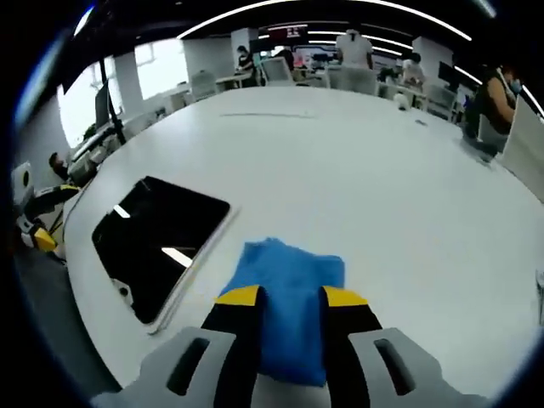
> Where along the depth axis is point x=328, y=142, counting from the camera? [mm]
297 mm or so.
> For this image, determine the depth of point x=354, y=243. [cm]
Its depth is about 15.4 cm.
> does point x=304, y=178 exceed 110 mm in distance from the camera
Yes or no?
yes
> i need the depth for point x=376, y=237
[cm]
Depth: 15.5 cm.
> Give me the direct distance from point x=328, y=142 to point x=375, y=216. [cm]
About 17.7 cm.
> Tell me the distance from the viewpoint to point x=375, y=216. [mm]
Roughly 174 mm from the viewpoint.
